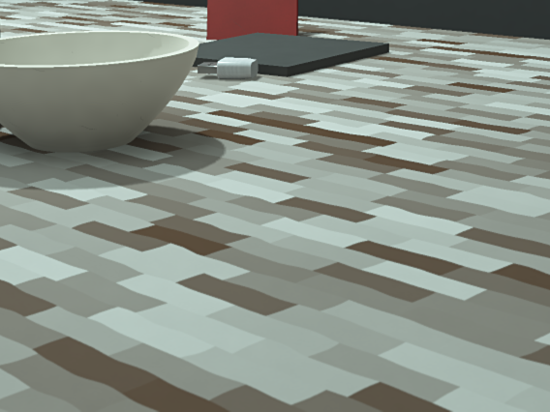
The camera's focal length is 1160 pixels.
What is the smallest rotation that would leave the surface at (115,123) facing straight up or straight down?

About 48°.

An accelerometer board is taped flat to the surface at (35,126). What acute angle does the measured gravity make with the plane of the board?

About 42°.

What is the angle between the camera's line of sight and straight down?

About 74°.

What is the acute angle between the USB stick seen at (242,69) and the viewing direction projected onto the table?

About 75°.

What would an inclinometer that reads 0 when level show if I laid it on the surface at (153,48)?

About 67°.

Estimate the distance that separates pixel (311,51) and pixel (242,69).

About 73 millimeters.

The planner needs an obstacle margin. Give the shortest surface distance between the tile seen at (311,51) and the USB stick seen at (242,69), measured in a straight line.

About 5 millimeters.

